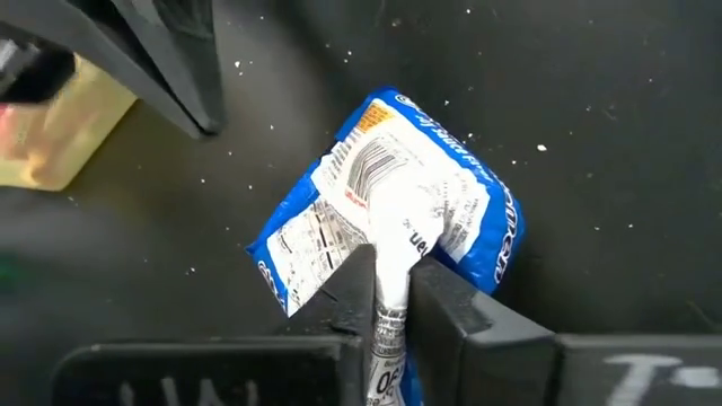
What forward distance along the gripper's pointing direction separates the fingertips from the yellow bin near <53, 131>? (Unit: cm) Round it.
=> Roughly 19 centimetres.
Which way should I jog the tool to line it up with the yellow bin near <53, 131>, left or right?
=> That's left.
